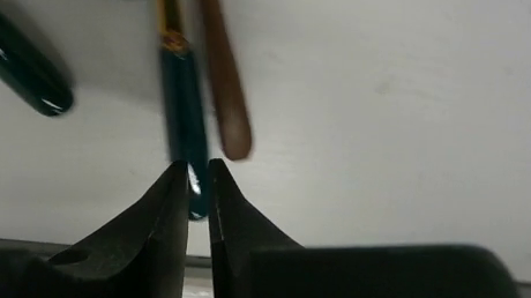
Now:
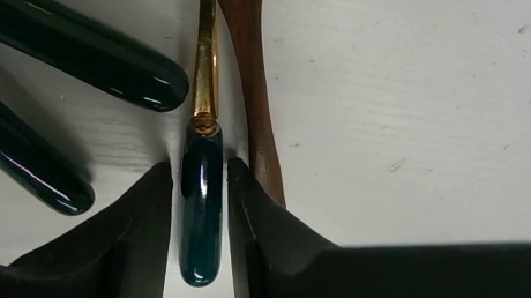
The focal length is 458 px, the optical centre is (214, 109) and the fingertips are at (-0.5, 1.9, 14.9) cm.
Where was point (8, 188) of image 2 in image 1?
out of view
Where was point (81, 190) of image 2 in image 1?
[62, 88]
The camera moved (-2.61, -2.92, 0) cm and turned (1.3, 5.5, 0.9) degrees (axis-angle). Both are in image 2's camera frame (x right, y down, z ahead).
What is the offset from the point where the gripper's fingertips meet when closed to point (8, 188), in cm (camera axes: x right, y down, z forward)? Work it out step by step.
Same point in image 1: out of view, so can't triangulate
Estimated depth ≈ 14.7 cm
Right of the camera = (x - centre x) * depth / focal length = (8 - 214) * 14.7 / 458 = -6.6 cm
Down from the camera = (y - centre y) * depth / focal length = (188 - 109) * 14.7 / 458 = 2.5 cm
Offset = (right, down, depth) - fingertips = (-6.6, 2.5, 14.7) - (-0.5, 1.9, 14.9) = (-6.1, 0.6, -0.2) cm
Between the fingers? no
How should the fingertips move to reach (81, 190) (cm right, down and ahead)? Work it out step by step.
Same point in image 1: (62, 88)
Lens distortion: small
With the camera's turn undone = (62, 88) rotated by (-1.3, -5.5, -0.9) degrees = (11, 101)
Shift in y = 101 - 190 = -89 px
Pixels from centre = 101 - 109 = -8 px
Depth = (focal length * move down - pixels from centre * move ahead) / shift = (458 * (-2.92) - (-8) * 0) / (-89) = (-1337.36 - 0) / (-89) = -1337.36 / (-89) = 15.0 cm
Right of the camera = (x - centre x) * depth / focal length = (81 - 214) * 15.0 / 458 = -4.4 cm
Down from the camera = (y - centre y) * depth / focal length = (190 - 109) * 15.0 / 458 = 2.7 cm
Offset = (right, down, depth) - fingertips = (-4.4, 2.7, 15.0) - (-0.5, 1.9, 14.9) = (-3.9, 0.8, 0.1) cm
Between the fingers? maybe
